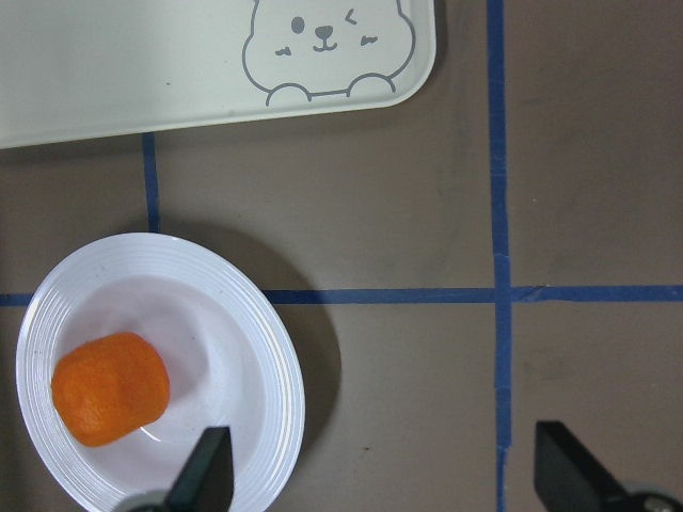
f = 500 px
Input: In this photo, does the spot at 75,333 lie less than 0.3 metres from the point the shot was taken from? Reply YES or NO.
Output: NO
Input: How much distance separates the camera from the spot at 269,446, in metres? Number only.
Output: 0.343
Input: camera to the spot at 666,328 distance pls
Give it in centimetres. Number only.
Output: 30.3
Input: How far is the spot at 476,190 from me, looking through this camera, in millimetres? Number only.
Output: 317
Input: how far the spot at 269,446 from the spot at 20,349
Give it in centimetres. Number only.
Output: 19.8
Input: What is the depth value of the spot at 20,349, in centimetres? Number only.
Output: 36.4
